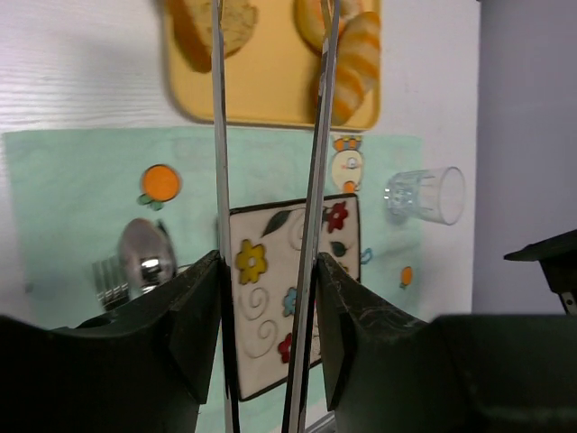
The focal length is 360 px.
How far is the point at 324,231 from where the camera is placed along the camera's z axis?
45.1 centimetres

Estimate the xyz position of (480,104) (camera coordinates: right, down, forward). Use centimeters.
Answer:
(44.7, -26.0, 78.7)

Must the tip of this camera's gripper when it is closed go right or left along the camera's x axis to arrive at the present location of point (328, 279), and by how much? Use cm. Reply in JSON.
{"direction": "right", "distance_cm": 2.0}

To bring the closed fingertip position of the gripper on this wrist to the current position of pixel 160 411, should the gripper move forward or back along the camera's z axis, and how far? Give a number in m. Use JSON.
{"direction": "back", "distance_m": 0.071}

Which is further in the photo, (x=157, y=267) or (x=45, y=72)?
(x=157, y=267)

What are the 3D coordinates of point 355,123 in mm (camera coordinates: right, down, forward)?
(100, -131, 480)

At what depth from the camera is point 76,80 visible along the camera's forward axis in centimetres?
26.9

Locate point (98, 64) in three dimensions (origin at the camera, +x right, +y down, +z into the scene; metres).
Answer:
(-0.145, -0.123, 0.278)

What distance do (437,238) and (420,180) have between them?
21.2 centimetres

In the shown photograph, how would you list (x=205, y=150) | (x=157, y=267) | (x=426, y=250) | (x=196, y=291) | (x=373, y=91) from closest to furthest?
1. (x=196, y=291)
2. (x=157, y=267)
3. (x=205, y=150)
4. (x=373, y=91)
5. (x=426, y=250)

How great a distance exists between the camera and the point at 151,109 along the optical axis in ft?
1.01

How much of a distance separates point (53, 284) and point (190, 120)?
0.18 meters

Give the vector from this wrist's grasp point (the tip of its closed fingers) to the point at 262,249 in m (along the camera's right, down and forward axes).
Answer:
(-0.015, 0.015, 0.239)

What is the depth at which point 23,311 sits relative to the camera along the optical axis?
0.26 meters

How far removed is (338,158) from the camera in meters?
0.47

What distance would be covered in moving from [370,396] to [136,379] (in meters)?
0.04

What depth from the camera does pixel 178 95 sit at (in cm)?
31.6

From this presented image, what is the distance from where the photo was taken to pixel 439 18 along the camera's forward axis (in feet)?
2.00

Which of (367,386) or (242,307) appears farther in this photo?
(242,307)

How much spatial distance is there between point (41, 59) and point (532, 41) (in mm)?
847

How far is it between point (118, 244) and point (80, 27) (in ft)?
0.56

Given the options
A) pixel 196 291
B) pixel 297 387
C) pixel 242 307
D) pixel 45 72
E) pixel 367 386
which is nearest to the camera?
pixel 367 386

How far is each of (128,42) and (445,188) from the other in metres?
0.42

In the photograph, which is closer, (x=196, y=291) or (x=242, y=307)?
(x=196, y=291)

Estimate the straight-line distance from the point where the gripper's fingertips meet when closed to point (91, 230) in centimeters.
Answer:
20.1

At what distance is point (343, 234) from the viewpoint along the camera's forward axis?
472 millimetres

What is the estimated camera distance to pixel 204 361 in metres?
0.12
